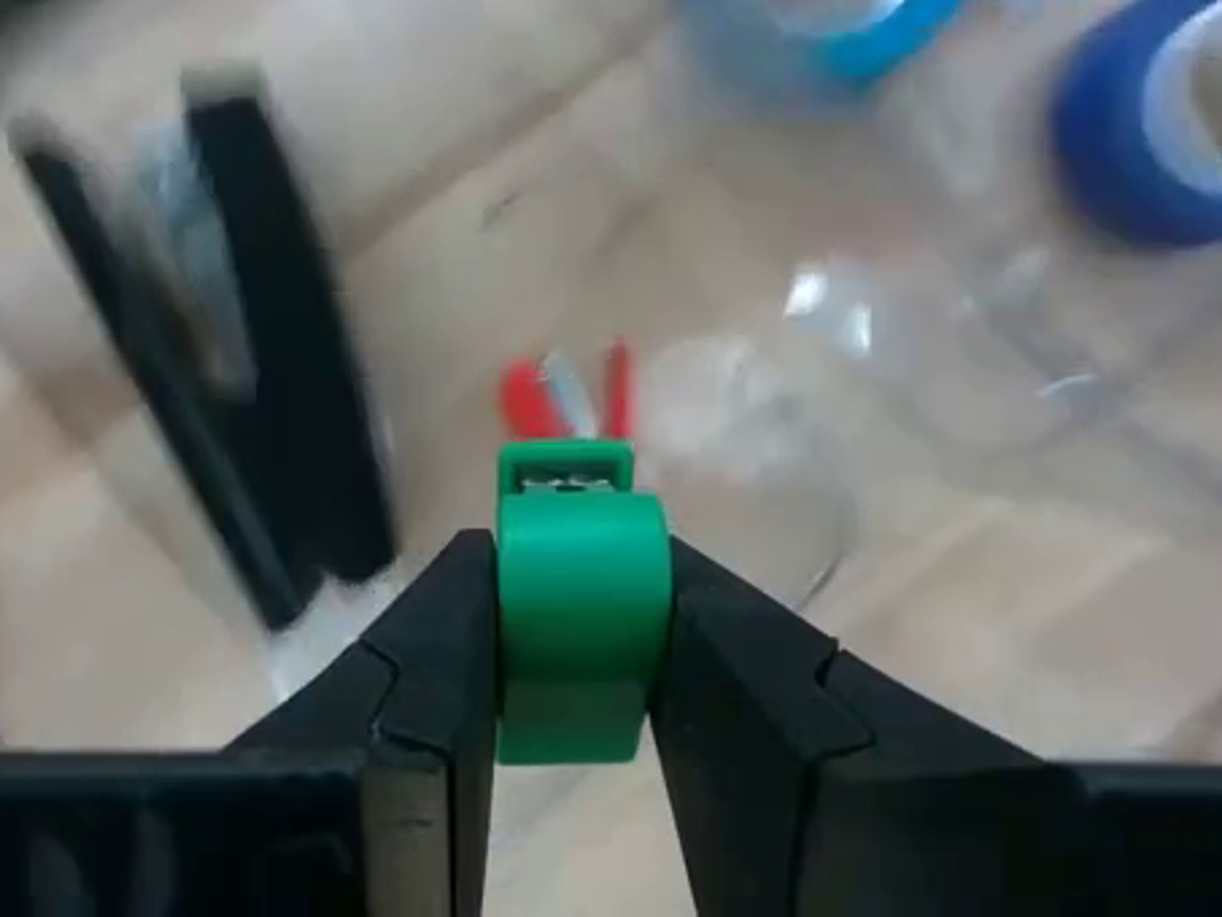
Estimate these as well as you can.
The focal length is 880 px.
Q1. Please report the distance between the lens and the green staple remover near (581,589).
A) 88 millimetres B) 41 millimetres
A1. A) 88 millimetres

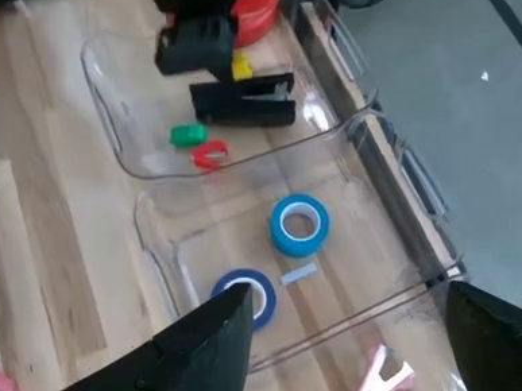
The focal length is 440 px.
Q2. Please report the distance between the lens and the black stapler near (246,103).
A) 692 millimetres B) 249 millimetres C) 492 millimetres D) 350 millimetres
A2. C) 492 millimetres

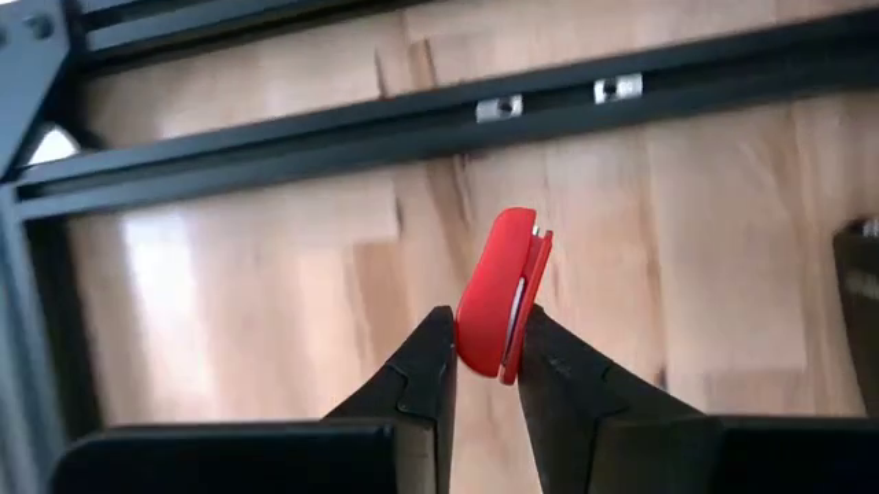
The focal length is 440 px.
Q3. Please report the distance between the lens and the red staple remover near (501,294).
A) 63 millimetres B) 40 millimetres C) 157 millimetres D) 99 millimetres
A3. D) 99 millimetres

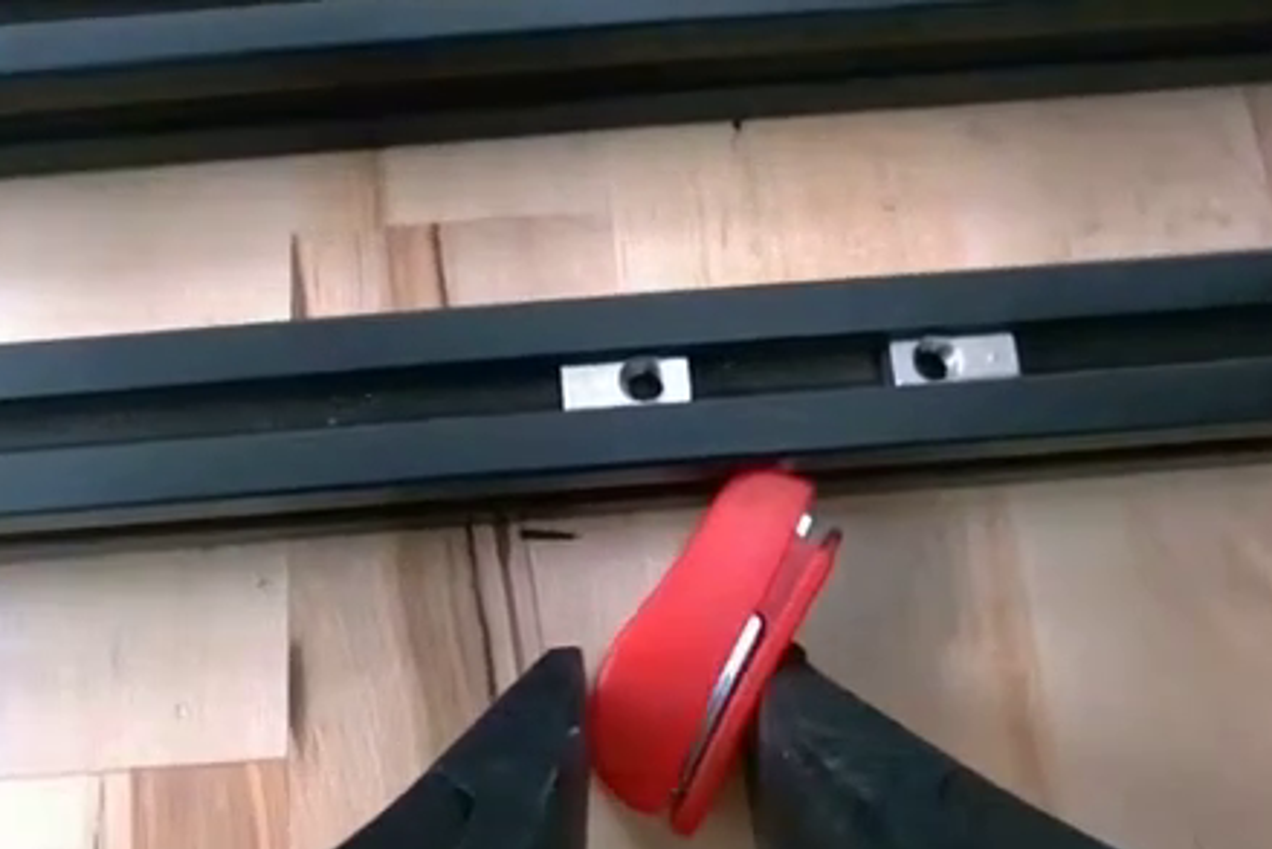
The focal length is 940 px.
Q4. Please report the distance between the lens and the red stapler near (711,627).
A) 31 millimetres B) 100 millimetres C) 18 millimetres D) 56 millimetres
A4. B) 100 millimetres

